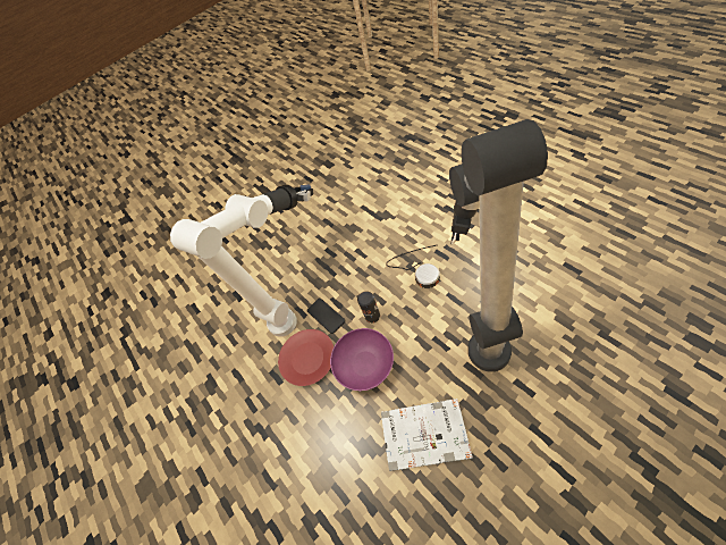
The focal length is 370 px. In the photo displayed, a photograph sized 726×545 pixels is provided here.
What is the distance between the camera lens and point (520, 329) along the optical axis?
913mm

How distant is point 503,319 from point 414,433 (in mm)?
412

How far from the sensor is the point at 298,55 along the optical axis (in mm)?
2361

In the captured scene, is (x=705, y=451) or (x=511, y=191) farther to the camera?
(x=705, y=451)

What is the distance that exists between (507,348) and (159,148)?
6.879ft

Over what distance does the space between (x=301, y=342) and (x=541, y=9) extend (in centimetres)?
226.1

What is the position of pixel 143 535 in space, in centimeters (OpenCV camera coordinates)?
(-61.5, 73.6, 103.4)

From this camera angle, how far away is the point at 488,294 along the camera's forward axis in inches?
32.31

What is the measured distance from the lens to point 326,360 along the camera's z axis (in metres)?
1.196

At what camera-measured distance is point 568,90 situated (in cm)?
167.3

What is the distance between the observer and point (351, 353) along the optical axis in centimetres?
119.3

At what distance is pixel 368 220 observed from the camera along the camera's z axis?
4.898 ft

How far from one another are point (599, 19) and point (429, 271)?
1771mm

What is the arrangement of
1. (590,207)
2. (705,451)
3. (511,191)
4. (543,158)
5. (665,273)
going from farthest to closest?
(590,207) → (665,273) → (705,451) → (511,191) → (543,158)

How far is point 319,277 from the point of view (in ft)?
4.560

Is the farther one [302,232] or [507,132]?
[302,232]

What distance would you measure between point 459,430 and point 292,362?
0.560 metres

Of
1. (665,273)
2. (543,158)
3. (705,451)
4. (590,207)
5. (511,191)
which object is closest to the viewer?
(543,158)

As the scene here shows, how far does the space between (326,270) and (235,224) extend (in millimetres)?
506

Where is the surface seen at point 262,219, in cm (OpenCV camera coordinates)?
(-27.9, -14.7, 102.6)

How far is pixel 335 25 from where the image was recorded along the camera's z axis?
2.481 m

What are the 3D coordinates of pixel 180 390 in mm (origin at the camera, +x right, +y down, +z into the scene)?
(-618, 399, 1253)
